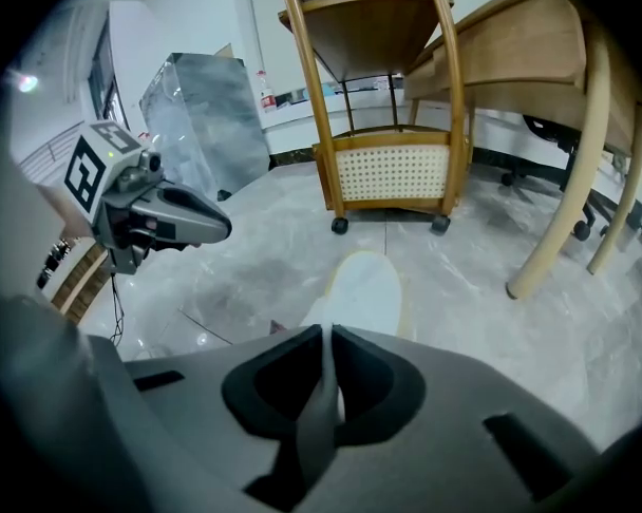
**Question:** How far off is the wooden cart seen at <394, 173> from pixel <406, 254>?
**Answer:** 16.0 centimetres

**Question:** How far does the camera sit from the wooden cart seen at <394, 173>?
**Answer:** 26.6 centimetres

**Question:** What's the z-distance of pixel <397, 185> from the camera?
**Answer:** 28.0 centimetres

